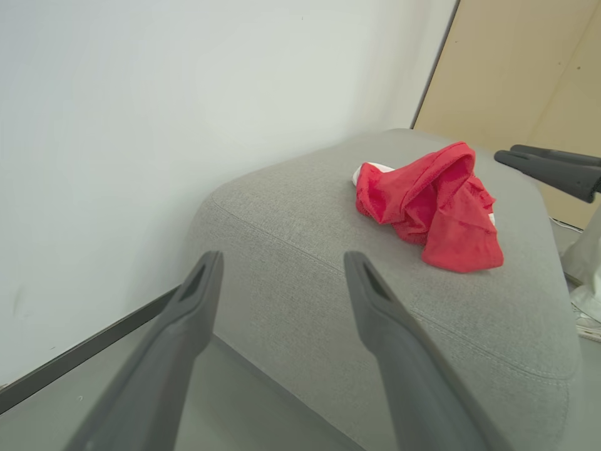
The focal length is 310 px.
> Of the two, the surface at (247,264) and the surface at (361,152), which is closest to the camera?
the surface at (247,264)
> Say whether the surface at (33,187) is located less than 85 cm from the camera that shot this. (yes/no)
yes
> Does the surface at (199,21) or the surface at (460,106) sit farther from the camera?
the surface at (460,106)
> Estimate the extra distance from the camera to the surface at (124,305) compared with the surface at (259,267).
about 15.8 cm
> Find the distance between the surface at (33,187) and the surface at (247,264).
about 27.5 cm
